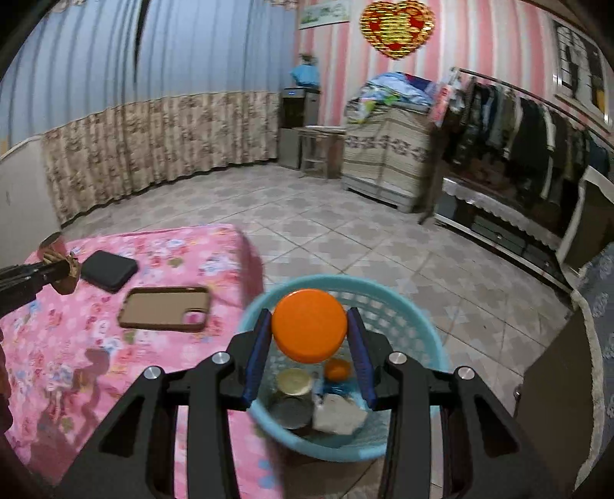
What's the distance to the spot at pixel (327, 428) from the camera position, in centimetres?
28.5
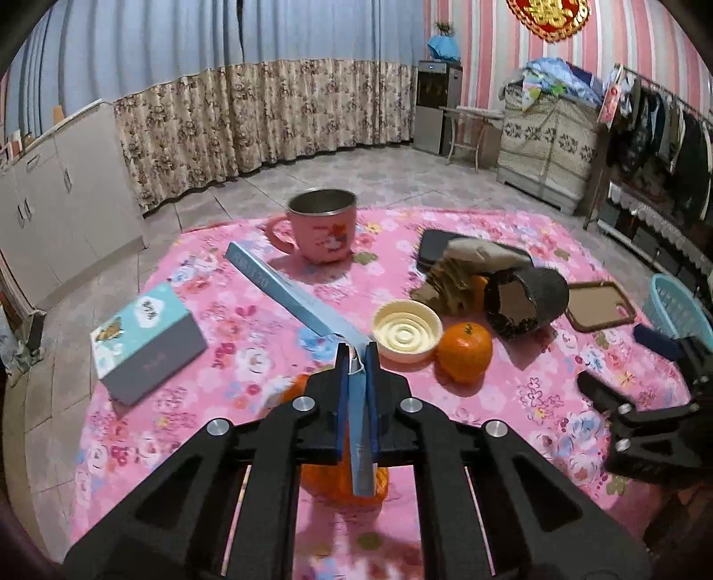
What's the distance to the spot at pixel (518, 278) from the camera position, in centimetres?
20.6
